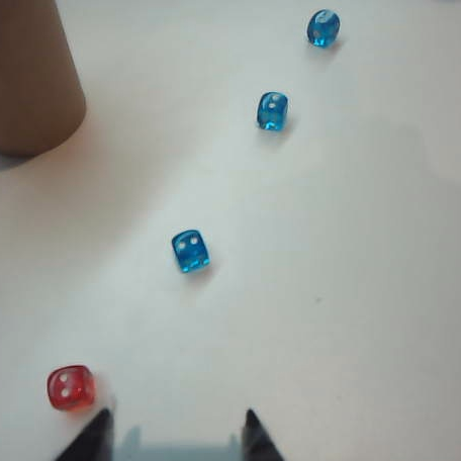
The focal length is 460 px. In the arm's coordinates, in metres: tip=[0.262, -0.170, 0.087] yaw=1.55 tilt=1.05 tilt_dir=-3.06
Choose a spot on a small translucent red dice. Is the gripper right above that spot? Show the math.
Small translucent red dice: at (72, 389)
Where the gripper would land: (220, 458)
Gap right in the picture ≈ -0.045 m
Gap up in the picture ≈ 0.018 m
Picture right, in the arm's axes = (cos(yaw), sin(yaw)) = (cos(1.55), sin(1.55)) = (0.021, 1.000)
Picture up, in the arm's axes = (-sin(yaw), cos(yaw)) = (-1.000, 0.021)
Move = gap right · picture right + gap up · picture up = -0.045 · (0.021, 1.000) + 0.018 · (-1.000, 0.021) = (-0.019, -0.045) m
Goal = tip + move = (0.262, -0.170) + (-0.019, -0.045) = (0.243, -0.215) m
Distance to move = √((-0.019)² + (-0.045)²) = 0.049 m
Lined up (within 0.02 m)? 0.049 ≥ 0.02, so no
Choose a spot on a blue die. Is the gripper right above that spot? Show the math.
Blue die: at (190, 252)
Where the gripper would land: (220, 458)
Gap right in the picture ≈ -0.009 m
Gap up in the picture ≈ 0.066 m
Picture right, in the arm's axes = (cos(yaw), sin(yaw)) = (cos(1.55), sin(1.55)) = (0.021, 1.000)
Picture up, in the arm's axes = (-sin(yaw), cos(yaw)) = (-1.000, 0.021)
Move = gap right · picture right + gap up · picture up = -0.009 · (0.021, 1.000) + 0.066 · (-1.000, 0.021) = (-0.066, -0.008) m
Goal = tip + move = (0.262, -0.170) + (-0.066, -0.008) = (0.196, -0.178) m
Distance to move = √((-0.066)² + (-0.008)²) = 0.066 m
Lined up (within 0.02 m)? 0.066 ≥ 0.02, so no
